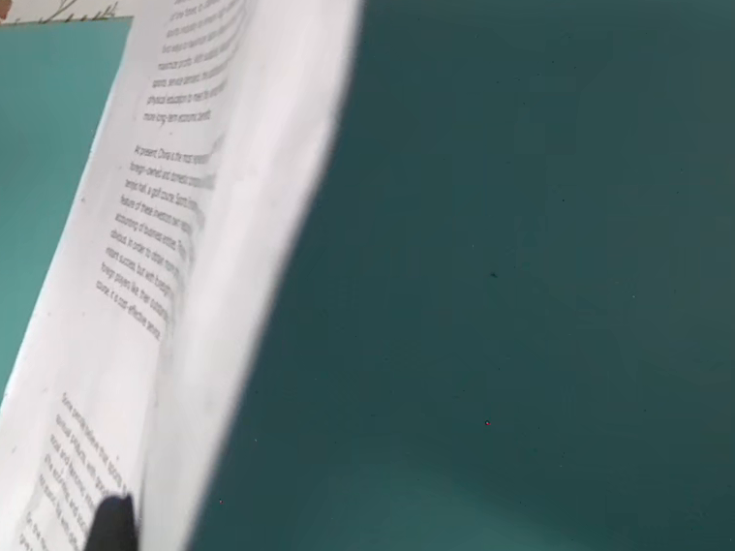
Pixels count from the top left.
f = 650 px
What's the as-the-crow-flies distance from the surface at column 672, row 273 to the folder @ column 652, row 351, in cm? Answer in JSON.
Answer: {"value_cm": 1.5}
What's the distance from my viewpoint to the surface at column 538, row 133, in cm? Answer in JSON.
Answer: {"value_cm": 16.7}
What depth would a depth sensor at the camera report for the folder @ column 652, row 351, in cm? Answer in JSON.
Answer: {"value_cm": 15.4}
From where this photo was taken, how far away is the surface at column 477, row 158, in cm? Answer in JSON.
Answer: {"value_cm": 17.1}
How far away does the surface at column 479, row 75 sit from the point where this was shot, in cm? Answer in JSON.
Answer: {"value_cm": 17.4}
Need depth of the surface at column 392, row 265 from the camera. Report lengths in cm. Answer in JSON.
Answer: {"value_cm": 17.5}
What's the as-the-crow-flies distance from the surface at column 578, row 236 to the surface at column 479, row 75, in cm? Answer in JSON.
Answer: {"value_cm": 4.3}
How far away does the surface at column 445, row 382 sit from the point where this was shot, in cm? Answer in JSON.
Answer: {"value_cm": 16.6}
